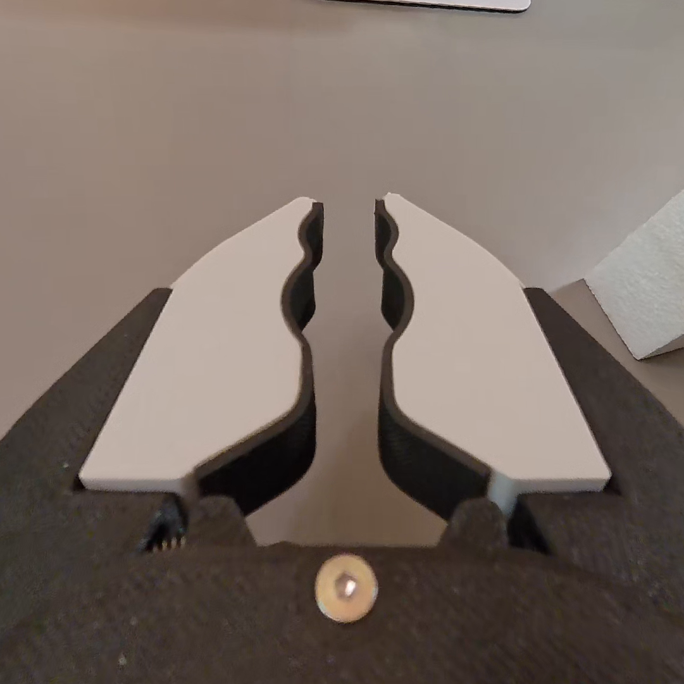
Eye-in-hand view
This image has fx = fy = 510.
Operator: What's the depth of the surface at (20, 489) in this frame?
A) 4 inches
B) 3 inches
Robot: B
Operator: What's the depth of the surface at (645, 380) in this frame?
A) 10 inches
B) 6 inches
Robot: A
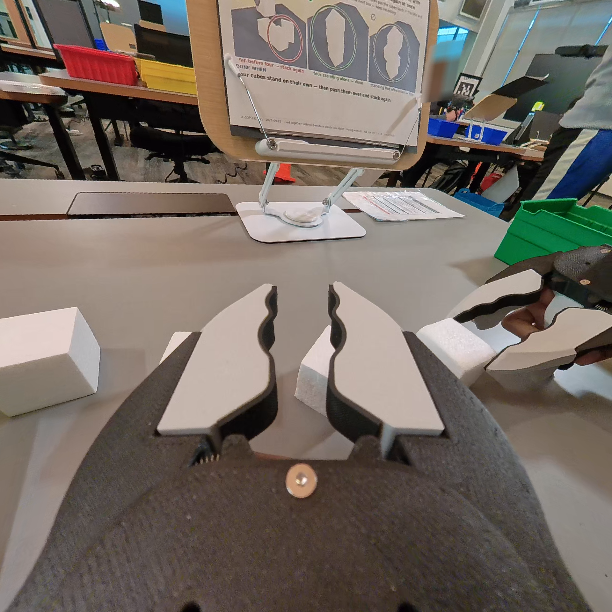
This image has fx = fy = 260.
Operator: What's the depth of the surface at (15, 551) in this frame?
A) 43 inches
B) 21 inches
C) 5 inches
D) 10 inches
Robot: C
Operator: What's the depth of the surface at (338, 414) in this frame? Roughly is fine.
Robot: 3 inches.
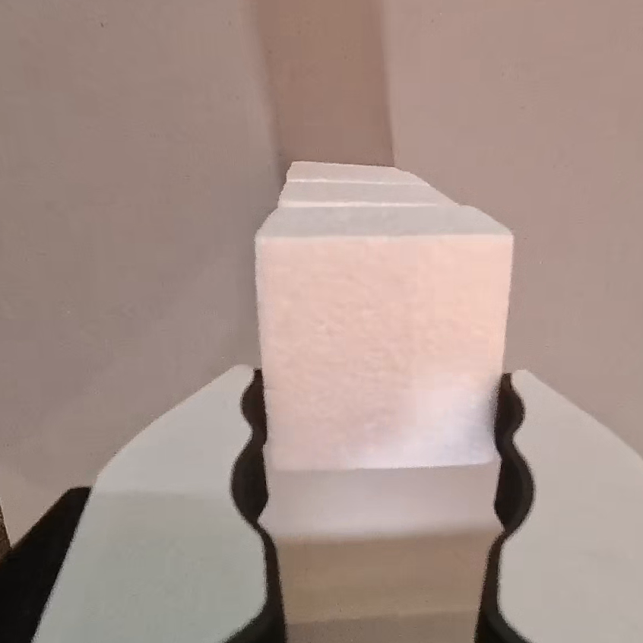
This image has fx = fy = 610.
Operator: What's the depth of the surface at (301, 340) in this frame?
A) 3 inches
B) 5 inches
Robot: B
Operator: What's the depth of the surface at (417, 566) in this frame?
A) 11 inches
B) 15 inches
Robot: B
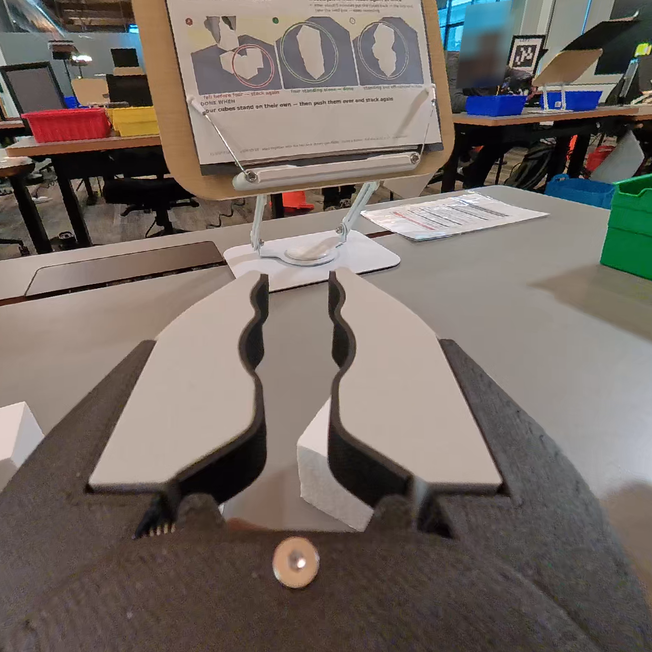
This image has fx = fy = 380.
Operator: What's the depth of the surface at (436, 300) in this frame?
A) 17 inches
B) 10 inches
C) 29 inches
D) 50 inches
Robot: A
Operator: What's the depth of the surface at (366, 247) in this frame?
A) 14 inches
B) 23 inches
Robot: B
